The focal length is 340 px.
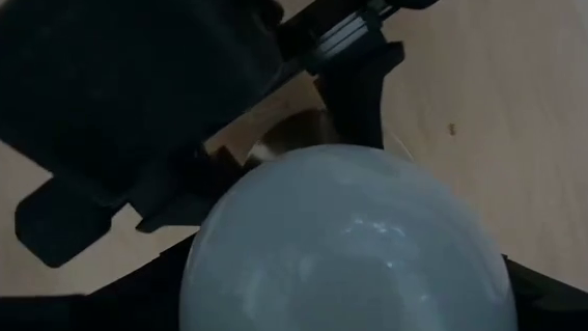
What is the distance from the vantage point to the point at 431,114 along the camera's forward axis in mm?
187

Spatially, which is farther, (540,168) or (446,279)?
(540,168)

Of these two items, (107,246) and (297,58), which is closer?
(297,58)

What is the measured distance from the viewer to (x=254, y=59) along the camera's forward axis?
0.218 feet

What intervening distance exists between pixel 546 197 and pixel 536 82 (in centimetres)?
6.4

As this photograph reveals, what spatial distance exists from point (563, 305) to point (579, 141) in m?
0.173

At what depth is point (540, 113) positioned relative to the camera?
0.183 metres

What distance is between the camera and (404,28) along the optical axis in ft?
0.596

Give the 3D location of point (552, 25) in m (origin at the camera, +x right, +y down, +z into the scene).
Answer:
(0.133, -0.072, 0.176)

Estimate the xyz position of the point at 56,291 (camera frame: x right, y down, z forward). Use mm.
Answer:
(-165, 87, 228)

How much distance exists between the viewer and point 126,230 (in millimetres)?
216

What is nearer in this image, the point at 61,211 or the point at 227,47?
the point at 227,47

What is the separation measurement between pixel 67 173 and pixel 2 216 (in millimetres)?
208

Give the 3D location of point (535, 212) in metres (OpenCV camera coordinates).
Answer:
(0.136, 0.026, 0.191)

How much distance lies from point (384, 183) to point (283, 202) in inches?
0.74

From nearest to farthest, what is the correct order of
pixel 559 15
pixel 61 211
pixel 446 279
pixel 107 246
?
pixel 446 279, pixel 61 211, pixel 559 15, pixel 107 246

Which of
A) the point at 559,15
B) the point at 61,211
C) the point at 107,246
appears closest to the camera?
the point at 61,211

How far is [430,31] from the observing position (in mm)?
181

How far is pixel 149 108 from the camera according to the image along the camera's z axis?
2.66 inches

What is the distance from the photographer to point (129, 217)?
0.215 meters

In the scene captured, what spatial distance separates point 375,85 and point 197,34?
0.079 meters

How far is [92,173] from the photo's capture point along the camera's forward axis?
0.249 feet

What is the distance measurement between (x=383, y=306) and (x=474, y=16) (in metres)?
0.179
